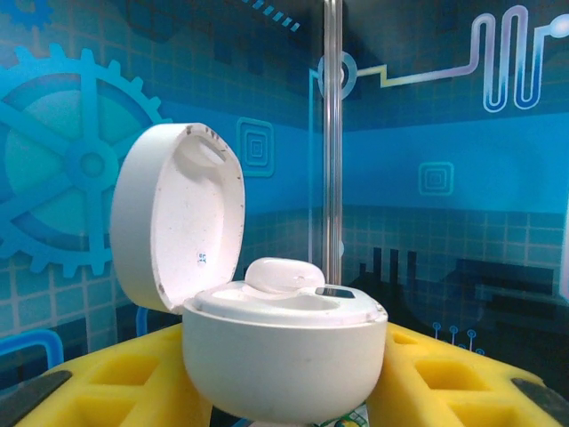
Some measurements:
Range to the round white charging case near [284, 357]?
2 inches
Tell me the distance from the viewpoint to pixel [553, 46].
25 inches
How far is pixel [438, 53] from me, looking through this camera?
30 inches
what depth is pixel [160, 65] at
21 inches
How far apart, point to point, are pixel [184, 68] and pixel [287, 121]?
11 inches
